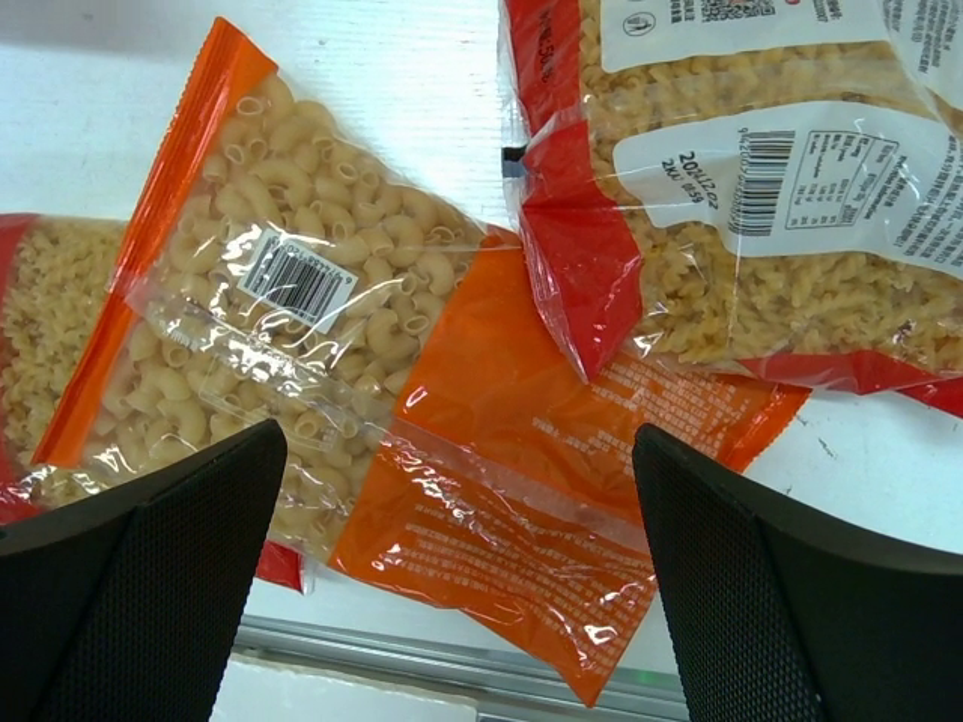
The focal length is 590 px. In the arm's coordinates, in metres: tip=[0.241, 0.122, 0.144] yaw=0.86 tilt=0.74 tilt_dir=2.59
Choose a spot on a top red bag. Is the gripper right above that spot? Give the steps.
Top red bag: at (744, 203)
Where the gripper would land: (495, 380)
Offset right in the image ~ 0.080 m
Offset up in the image ~ 0.064 m
Image right, in the arm's axes = (cos(yaw), sin(yaw)) = (cos(0.86), sin(0.86)) = (0.652, 0.758)
Image up, in the arm's axes = (-sin(yaw), cos(yaw)) = (-0.758, 0.652)
Move = offset right * image right + offset up * image up = 0.080 * (0.652, 0.758) + 0.064 * (-0.758, 0.652) = (0.004, 0.102) m
New position = tip + move = (0.241, 0.122) + (0.004, 0.102) = (0.245, 0.224) m
Length of the move = sqrt(0.004**2 + 0.102**2) = 0.102 m
Lined up (within 0.02 m)? 0.102 >= 0.02, so no
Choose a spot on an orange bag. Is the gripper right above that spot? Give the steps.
Orange bag: at (497, 510)
Where the gripper would land: (495, 380)
Offset right in the image ~ 0.002 m
Offset up in the image ~ -0.054 m
Image right, in the arm's axes = (cos(yaw), sin(yaw)) = (cos(0.86), sin(0.86)) = (0.652, 0.758)
Image up, in the arm's axes = (-sin(yaw), cos(yaw)) = (-0.758, 0.652)
Move = offset right * image right + offset up * image up = 0.002 * (0.652, 0.758) + (-0.054) * (-0.758, 0.652) = (0.042, -0.034) m
New position = tip + move = (0.241, 0.122) + (0.042, -0.034) = (0.283, 0.088) m
Length of the move = sqrt(0.042**2 + (-0.034)**2) = 0.054 m
Lined up (within 0.02 m)? 0.054 >= 0.02, so no
